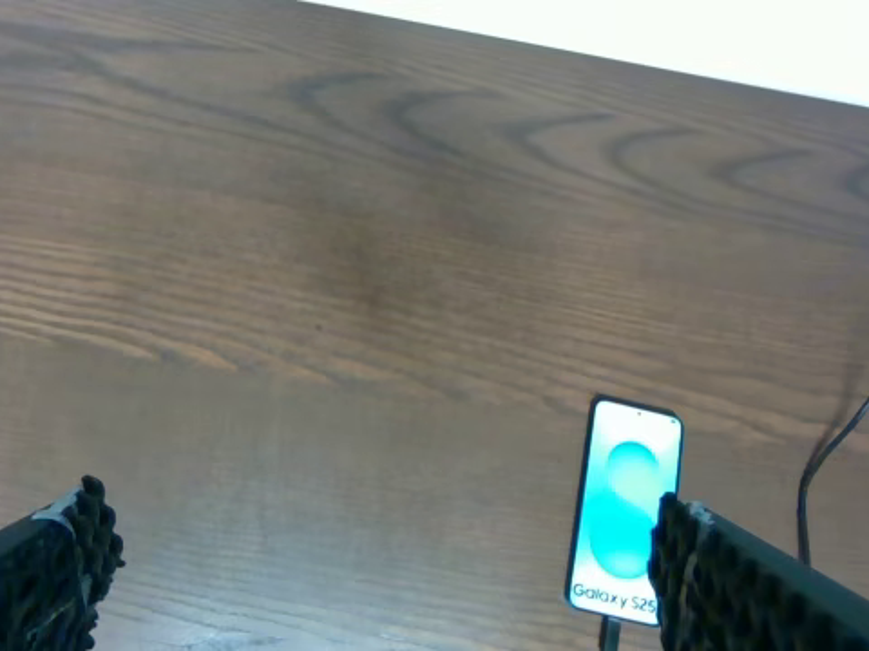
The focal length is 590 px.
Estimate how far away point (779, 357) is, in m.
0.502
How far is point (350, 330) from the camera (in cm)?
46.8
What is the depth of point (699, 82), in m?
0.575
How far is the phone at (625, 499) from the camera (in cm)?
44.2
